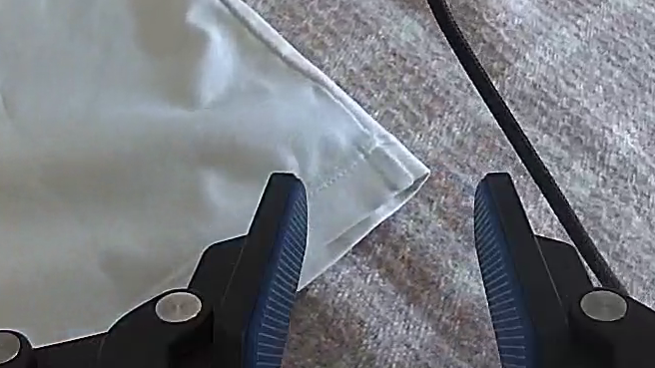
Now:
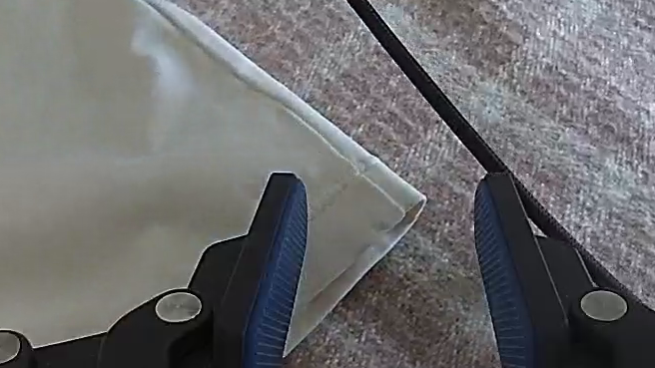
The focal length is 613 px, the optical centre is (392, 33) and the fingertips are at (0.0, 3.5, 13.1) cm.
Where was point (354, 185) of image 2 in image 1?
[374, 153]
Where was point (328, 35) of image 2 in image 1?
[354, 34]
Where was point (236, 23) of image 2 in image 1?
[274, 13]
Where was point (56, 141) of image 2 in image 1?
[110, 90]
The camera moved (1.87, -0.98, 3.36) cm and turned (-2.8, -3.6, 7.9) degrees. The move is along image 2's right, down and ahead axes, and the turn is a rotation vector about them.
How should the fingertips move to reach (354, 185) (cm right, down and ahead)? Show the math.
Same point in image 1: (374, 153)
Lens distortion: small
With the camera's turn undone = (374, 153) rotated by (2.8, 3.6, -7.9) degrees = (427, 121)
Parallax in x = 427 − 354 = 73 px
Pixels from centre = 427 − 392 = 35 px
Depth = (focal length × move right − pixels from centre × move ahead) / parallax = (613 × 1.87 − 35 × 3.36) / 73 = (1146.31 − 117.6) / 73 = 1028.71 / 73 = 14.1 cm
Right of the camera = (x − centre x) × depth / focal length = (354 − 392) × 14.1 / 613 = -0.9 cm
Down from the camera = (y − centre y) × depth / focal length = (185 − 33) × 14.1 / 613 = 3.5 cm
From the fingertips = (right, down, depth) − fingertips = (-0.9, 3.5, 14.1) − (0.0, 3.5, 13.1) = (-0.9, 0.0, 1.0) cm
Between the fingers? maybe
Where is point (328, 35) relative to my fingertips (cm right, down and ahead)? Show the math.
Same point in image 1: (354, 34)
Lens distortion: small
With the camera's turn undone = (354, 34) rotated by (2.8, 3.6, -7.9) degrees = (391, 7)
Parallax in x = 391 − 328 = 63 px
Pixels from centre = 391 − 392 = -1 px
Depth = (focal length × move right − pixels from centre × move ahead) / parallax = (613 × 1.87 − (-1) × 3.36) / 63 = (1146.31 − (-3.36)) / 63 = 1149.67 / 63 = 18.2 cm
Right of the camera = (x − centre x) × depth / focal length = (328 − 392) × 18.2 / 613 = -1.9 cm
Down from the camera = (y − centre y) × depth / focal length = (35 − 33) × 18.2 / 613 = 0.1 cm
From the fingertips = (right, down, depth) − fingertips = (-1.9, 0.1, 18.2) − (0.0, 3.5, 13.1) = (-1.9, -3.4, 5.1) cm
Between the fingers? no
